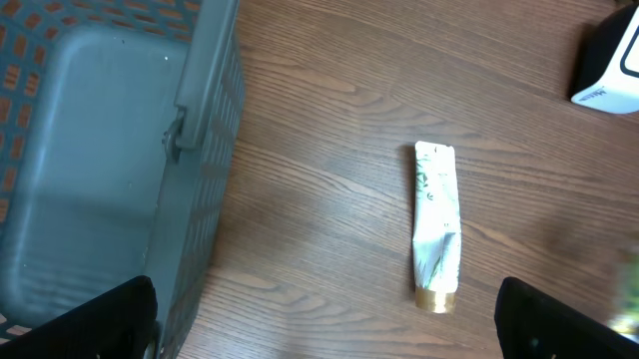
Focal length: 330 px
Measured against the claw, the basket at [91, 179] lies left.
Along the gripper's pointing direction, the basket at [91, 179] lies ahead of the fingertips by 28.7 centimetres.
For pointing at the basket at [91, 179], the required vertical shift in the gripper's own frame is down.
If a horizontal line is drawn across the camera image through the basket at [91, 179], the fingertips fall below it.
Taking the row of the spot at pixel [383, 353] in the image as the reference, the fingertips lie above it.
